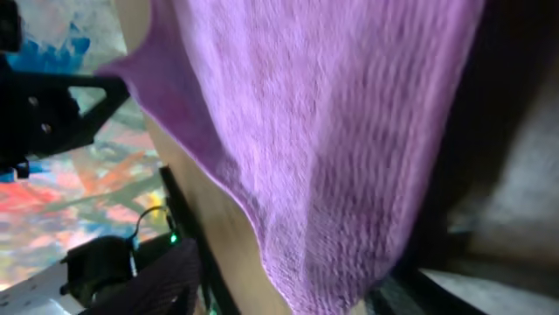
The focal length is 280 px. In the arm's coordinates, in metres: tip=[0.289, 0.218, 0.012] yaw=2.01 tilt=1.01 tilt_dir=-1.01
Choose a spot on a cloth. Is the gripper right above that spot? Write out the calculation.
Cloth: pixel (323, 131)
Going straight down, the gripper lands at: (302, 247)
Gap right in the image ≈ 0.001 m
Gap up in the image ≈ 0.044 m
Image right, in the arm's axes = (cos(yaw), sin(yaw)) = (cos(2.01), sin(2.01)) = (-0.425, 0.905)
Image up, in the arm's axes = (-sin(yaw), cos(yaw)) = (-0.905, -0.425)
Move = gap right × image right + gap up × image up = 0.001 × (-0.425, 0.905) + 0.044 × (-0.905, -0.425) = (-0.040, -0.018) m
New position = tip + move = (0.289, 0.218) + (-0.040, -0.018) = (0.249, 0.200) m
Length of the move = √((-0.040)² + (-0.018)²) = 0.044 m
Lined up (within 0.02 m)? 0.044 ≥ 0.02, so no
